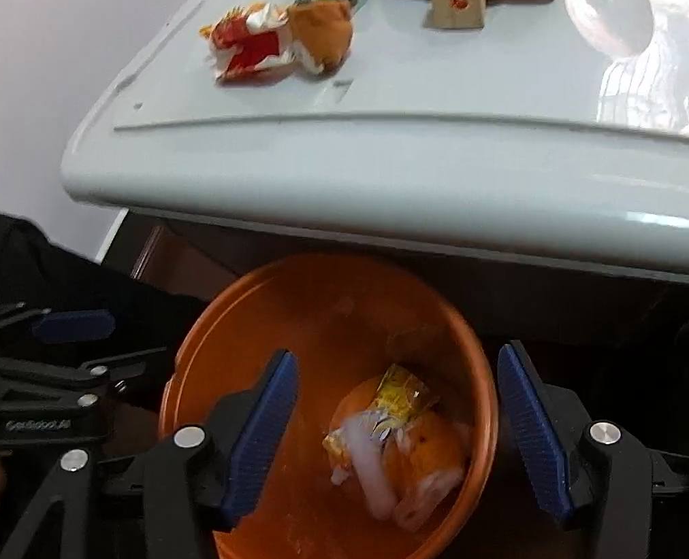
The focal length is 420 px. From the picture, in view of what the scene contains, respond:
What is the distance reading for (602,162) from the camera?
160 millimetres

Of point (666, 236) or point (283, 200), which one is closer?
point (666, 236)

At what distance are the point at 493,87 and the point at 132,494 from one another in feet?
0.78

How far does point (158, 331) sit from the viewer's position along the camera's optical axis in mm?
379

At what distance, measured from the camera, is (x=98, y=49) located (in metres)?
0.57

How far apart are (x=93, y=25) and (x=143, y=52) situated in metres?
0.31

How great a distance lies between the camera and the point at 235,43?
0.27 meters

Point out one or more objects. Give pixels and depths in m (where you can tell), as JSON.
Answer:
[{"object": "red-and-white wrapper", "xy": [249, 45], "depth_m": 0.267}, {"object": "clear lid", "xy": [610, 1]}, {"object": "white table", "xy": [463, 161], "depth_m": 0.185}, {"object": "orange plush toy", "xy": [324, 32], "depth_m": 0.225}]

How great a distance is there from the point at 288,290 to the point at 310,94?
0.15 m

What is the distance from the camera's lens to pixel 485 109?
7.74 inches

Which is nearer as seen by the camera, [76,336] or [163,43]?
[76,336]

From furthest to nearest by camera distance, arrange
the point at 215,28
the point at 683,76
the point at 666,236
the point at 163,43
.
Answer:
the point at 163,43
the point at 215,28
the point at 683,76
the point at 666,236

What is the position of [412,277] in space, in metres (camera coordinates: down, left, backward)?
(-0.001, -0.042, -0.256)

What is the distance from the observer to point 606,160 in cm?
16.0

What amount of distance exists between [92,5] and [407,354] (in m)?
0.77

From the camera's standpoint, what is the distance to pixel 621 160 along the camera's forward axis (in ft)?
0.51

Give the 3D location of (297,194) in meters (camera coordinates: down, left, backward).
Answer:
(-0.043, 0.025, -0.211)

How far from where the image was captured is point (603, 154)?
0.529 feet
